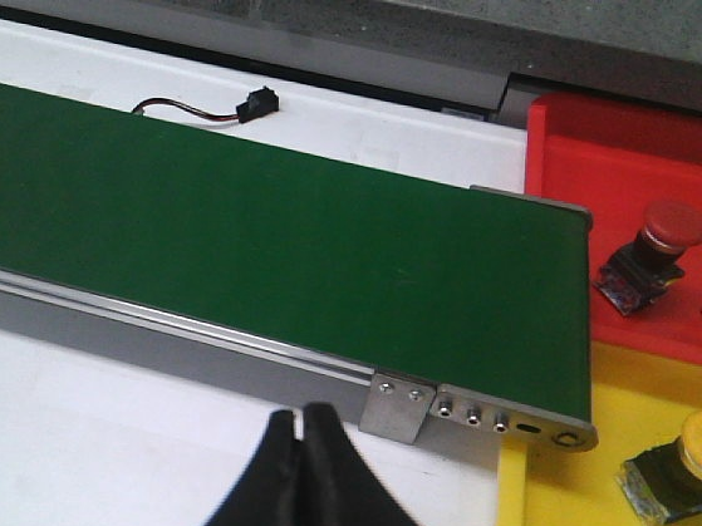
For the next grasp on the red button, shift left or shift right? right
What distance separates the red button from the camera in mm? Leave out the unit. 379
